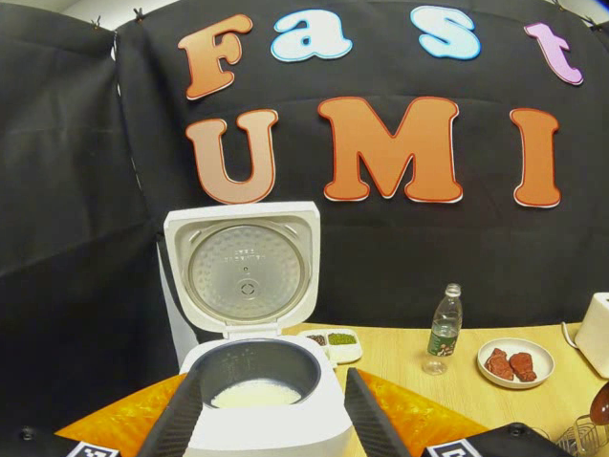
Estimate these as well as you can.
Question: What's the range from the camera to the dark inner pot at pixel x=254, y=372? Report lengths in centimetres. Reply in plain English.
Answer: 51.9 cm or so.

Question: For this photo, is the spot at x=311, y=129 or the spot at x=132, y=216 closer to the camera? Reply in plain English.
Answer: Looks like the spot at x=311, y=129.

Question: The spot at x=293, y=390 is how far from the camera? Report lengths in centimetres. Reply in plain English.
Answer: Depth: 48.6 cm.

